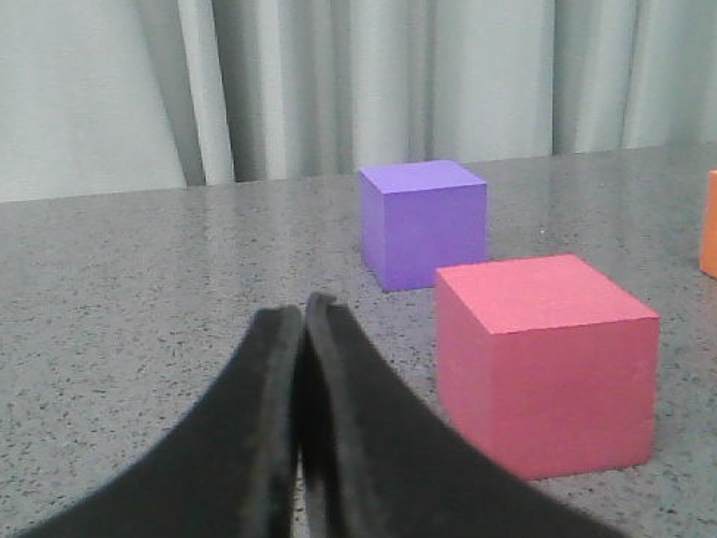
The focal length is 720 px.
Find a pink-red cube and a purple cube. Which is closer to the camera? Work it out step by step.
Pink-red cube: pixel (548, 350), depth ≈ 24.1 cm
Purple cube: pixel (423, 210), depth ≈ 40.1 cm
Compare the depths: 24.1 < 40.1
Closer: pink-red cube
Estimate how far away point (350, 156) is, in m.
0.699
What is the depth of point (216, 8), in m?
0.647
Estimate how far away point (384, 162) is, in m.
0.680
